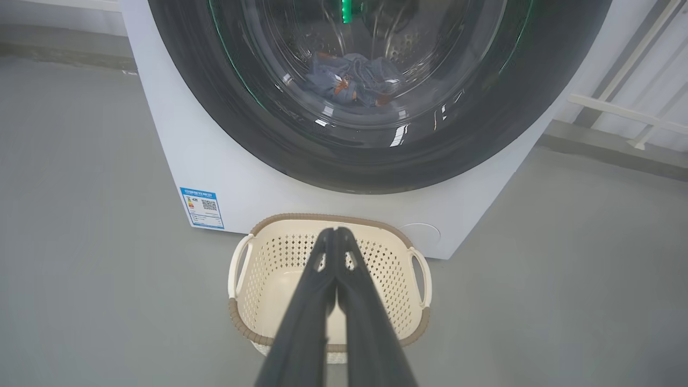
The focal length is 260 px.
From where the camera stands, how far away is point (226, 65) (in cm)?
30.2

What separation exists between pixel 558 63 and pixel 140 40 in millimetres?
472

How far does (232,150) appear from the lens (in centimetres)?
39.1

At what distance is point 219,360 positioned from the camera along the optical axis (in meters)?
0.38

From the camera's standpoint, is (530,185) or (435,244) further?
(530,185)

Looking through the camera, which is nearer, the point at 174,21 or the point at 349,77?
the point at 174,21

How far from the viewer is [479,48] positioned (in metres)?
0.29

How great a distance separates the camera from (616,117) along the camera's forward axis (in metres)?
1.09

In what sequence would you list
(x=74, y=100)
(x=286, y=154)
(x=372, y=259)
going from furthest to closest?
(x=74, y=100) → (x=372, y=259) → (x=286, y=154)

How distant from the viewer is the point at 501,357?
43.8 centimetres

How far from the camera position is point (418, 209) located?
46.7 cm

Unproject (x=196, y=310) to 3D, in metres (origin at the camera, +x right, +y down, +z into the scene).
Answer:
(-0.242, 0.203, 0.422)

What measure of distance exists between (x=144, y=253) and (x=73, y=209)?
199 millimetres

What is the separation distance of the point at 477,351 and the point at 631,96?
1.29 metres

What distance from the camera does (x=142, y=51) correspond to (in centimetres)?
31.3

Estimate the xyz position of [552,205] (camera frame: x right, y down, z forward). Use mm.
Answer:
(640, 58, 796)

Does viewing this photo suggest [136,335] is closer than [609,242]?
Yes

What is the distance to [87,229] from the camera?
0.49 metres

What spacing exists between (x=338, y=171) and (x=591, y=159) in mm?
1298

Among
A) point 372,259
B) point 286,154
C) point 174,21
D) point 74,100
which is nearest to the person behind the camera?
point 174,21

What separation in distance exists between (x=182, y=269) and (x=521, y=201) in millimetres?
887

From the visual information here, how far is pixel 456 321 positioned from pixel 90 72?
1.17 m

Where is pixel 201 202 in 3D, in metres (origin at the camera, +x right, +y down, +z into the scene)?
(-0.257, 0.030, 0.469)
